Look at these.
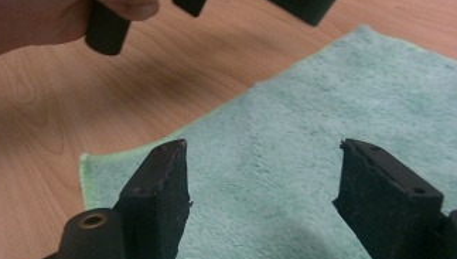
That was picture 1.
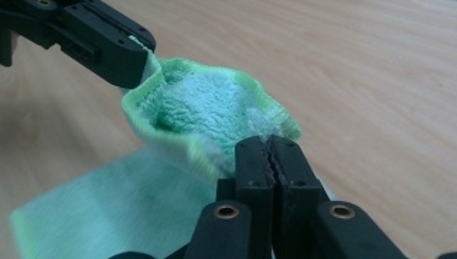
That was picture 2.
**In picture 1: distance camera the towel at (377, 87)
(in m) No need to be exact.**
0.20m

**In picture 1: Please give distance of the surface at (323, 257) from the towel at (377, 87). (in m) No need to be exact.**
0.13m

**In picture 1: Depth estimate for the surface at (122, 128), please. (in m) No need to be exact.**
0.22m

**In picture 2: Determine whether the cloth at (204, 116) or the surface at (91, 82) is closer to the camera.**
the cloth at (204, 116)

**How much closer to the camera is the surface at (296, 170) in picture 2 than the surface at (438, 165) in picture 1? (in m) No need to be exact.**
0.07m

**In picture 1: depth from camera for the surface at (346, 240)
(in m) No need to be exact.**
0.14m

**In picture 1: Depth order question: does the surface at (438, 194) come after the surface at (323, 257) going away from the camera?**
no

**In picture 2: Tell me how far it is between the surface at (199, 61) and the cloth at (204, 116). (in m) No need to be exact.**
0.21m

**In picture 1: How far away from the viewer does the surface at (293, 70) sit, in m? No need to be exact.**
0.23m

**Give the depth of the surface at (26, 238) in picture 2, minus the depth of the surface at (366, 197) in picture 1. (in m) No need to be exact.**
0.09m

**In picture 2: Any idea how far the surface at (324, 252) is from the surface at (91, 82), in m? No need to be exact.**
0.29m

